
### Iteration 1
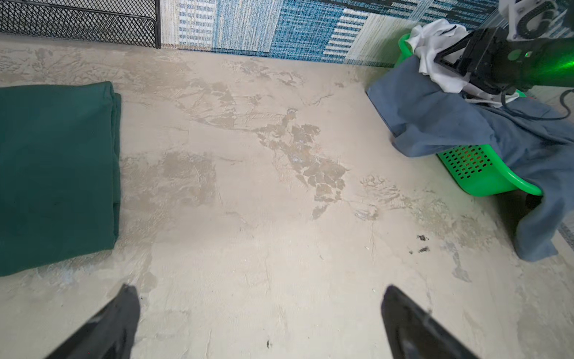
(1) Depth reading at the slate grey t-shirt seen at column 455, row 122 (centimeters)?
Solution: 46.9
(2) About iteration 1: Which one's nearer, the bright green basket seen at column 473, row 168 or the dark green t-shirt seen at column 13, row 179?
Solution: dark green t-shirt

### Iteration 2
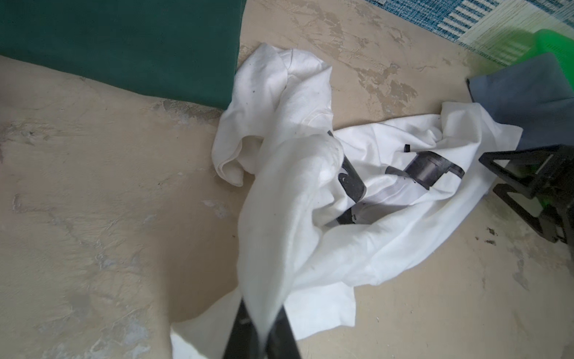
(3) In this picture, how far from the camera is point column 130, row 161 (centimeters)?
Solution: 24.0
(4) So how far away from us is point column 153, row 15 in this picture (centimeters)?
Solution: 26.9

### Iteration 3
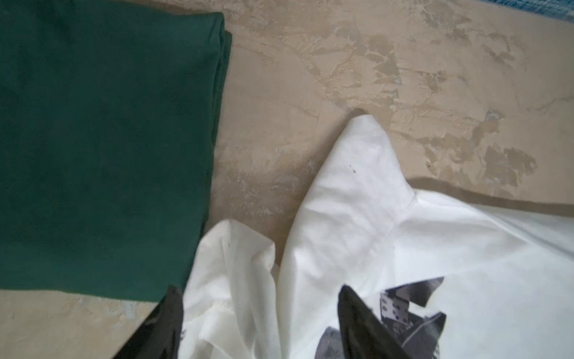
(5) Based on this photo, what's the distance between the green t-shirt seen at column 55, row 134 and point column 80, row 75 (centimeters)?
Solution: 4.9
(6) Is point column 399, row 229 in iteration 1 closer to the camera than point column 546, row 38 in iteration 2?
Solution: Yes
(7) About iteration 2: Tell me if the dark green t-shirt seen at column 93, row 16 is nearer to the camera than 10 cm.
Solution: No
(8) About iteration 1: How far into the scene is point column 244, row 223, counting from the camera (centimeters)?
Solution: 33.7
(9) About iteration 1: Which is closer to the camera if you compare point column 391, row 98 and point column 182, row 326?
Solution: point column 182, row 326
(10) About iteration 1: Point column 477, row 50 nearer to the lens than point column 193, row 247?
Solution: No
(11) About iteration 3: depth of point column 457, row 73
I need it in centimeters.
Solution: 29.0
